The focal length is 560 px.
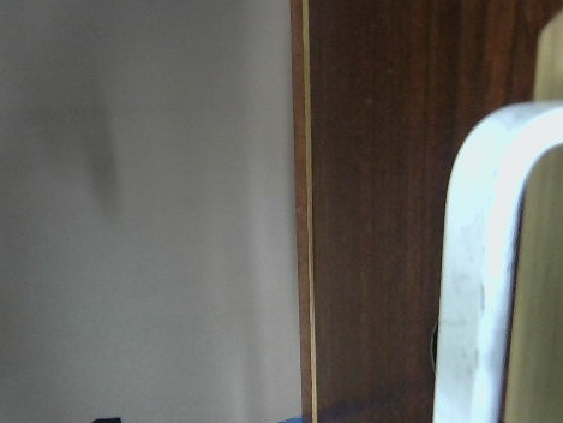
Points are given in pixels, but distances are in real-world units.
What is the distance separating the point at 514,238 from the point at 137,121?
0.528 feet

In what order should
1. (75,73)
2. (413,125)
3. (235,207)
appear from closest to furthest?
(413,125) → (75,73) → (235,207)

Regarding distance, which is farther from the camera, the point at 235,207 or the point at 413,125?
the point at 235,207

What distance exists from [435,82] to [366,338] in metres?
0.110

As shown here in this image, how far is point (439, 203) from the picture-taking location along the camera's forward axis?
188mm

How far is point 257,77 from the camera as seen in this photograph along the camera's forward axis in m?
0.251

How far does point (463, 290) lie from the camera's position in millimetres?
124

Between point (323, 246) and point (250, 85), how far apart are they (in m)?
0.079

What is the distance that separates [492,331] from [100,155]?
16.6 centimetres

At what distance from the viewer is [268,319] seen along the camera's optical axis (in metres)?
0.279

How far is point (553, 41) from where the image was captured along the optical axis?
135mm

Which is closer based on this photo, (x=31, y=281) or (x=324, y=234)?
(x=31, y=281)

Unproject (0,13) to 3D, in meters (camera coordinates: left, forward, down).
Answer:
(0.103, 0.199, -0.072)

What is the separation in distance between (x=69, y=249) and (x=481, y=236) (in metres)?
0.170

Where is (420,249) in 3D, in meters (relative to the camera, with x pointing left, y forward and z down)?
(-0.049, 0.199, 0.013)

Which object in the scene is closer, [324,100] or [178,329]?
[324,100]

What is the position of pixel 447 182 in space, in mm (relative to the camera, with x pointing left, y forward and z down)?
(-53, 183, -9)

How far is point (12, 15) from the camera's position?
201mm

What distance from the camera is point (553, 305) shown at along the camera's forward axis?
14.2 centimetres

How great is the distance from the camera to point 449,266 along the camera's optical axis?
0.418 feet

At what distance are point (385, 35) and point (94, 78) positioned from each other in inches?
4.44

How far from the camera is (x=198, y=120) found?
0.795 ft

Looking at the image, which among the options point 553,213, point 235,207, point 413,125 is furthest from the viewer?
point 235,207
